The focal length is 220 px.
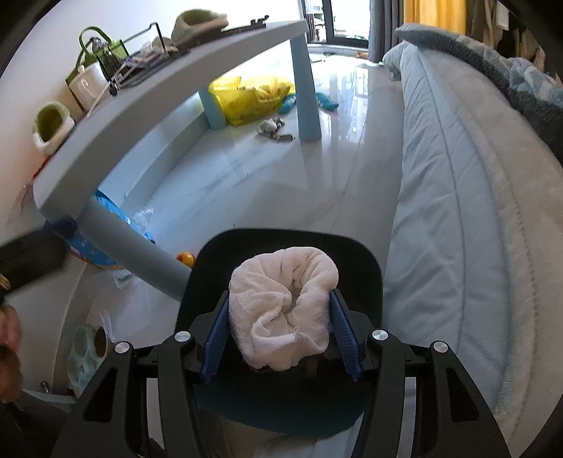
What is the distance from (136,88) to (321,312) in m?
0.35

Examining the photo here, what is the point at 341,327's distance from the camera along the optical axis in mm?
86

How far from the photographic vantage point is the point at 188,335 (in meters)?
0.07

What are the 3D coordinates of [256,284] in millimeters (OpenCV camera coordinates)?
(-12, 22, 103)

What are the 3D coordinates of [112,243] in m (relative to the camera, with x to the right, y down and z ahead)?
(-0.213, 0.007, 0.211)

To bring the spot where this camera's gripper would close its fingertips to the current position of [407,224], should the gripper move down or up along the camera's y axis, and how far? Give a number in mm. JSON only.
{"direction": "up", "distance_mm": 53}

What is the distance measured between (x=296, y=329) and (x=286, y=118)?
3.046 ft

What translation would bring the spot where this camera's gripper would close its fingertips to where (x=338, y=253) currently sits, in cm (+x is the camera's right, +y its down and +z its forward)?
(6.5, -1.9, 11.6)

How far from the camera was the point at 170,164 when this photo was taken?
0.79 meters

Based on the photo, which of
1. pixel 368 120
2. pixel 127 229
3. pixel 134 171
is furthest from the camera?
pixel 368 120

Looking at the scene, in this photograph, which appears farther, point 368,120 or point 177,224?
point 368,120

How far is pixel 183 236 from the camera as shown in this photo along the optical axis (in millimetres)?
626

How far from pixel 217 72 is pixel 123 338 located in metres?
0.72

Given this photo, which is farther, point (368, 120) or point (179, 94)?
point (368, 120)

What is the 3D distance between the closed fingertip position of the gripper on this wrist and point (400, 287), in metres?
0.13

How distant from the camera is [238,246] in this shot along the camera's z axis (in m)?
0.28

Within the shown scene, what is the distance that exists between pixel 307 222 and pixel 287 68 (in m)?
1.29

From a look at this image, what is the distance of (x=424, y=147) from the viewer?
22.9cm

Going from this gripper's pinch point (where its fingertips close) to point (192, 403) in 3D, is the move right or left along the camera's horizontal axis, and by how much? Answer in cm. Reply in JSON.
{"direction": "left", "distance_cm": 2.7}

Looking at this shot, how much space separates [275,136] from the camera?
2.555 feet

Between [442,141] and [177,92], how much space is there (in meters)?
0.32

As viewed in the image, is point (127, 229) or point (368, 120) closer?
point (127, 229)

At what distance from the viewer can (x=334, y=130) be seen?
757 millimetres

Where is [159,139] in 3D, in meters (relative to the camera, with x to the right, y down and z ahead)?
(-0.498, -0.404, 0.717)

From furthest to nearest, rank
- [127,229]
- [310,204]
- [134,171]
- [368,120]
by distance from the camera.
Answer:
[368,120] → [134,171] → [310,204] → [127,229]

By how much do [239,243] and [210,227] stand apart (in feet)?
1.28

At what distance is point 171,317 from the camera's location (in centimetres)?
50.1
